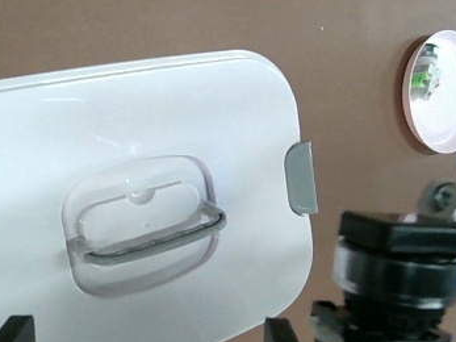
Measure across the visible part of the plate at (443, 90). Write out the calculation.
Real size ≈ 18.4 cm
Opposite edges: (444, 30), (444, 153)
Size in pixels = 153 − 30 = 123 px
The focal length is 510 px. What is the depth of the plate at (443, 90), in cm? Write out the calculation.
Distance = focal length × real size ÷ size in pixels = 510 × 18.4 ÷ 123 = 76.3 cm
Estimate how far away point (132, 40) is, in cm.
53.3
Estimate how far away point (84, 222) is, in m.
0.36
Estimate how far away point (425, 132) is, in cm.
76.1
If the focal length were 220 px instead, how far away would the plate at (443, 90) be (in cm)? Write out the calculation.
Distance = focal length × real size ÷ size in pixels = 220 × 18.4 ÷ 123 = 32.9 cm
